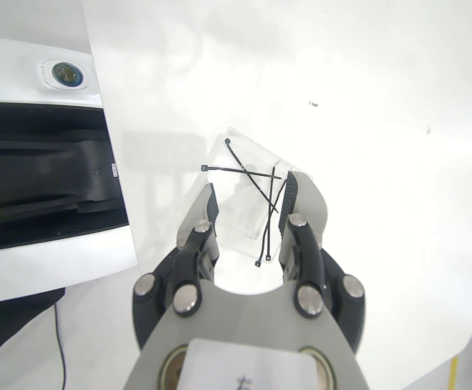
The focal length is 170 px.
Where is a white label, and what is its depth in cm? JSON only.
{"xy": [212, 365], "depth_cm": 4.3}
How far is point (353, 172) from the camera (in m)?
0.220
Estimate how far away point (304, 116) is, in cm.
19.2
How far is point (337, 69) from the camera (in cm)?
19.5
